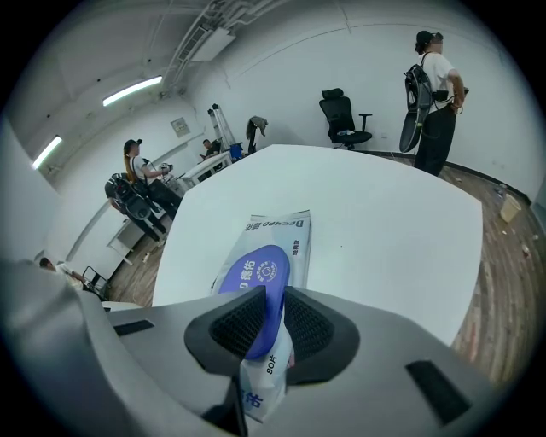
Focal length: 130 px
between the office chair at (345, 115) and the surface at (302, 124) which is further from camera -> It would be the surface at (302, 124).
The surface at (242, 215) — depth? -> 10.8 in.
What is the distance between the camera and the surface at (344, 182)? -> The camera is 9.7 in from the surface at (344, 182).
What's the difference between how far the surface at (252, 163) is and how far the surface at (291, 174) is from the camera? -> Just about 8.5 in.
distance from camera to the surface at (224, 138)? -> 118.9 in, roughly.
What is the distance between the camera and the surface at (326, 241)? -> About 6.5 in.
How distant is the surface at (302, 124) from the office chair at (345, 115)? -> My estimate is 33.5 in.
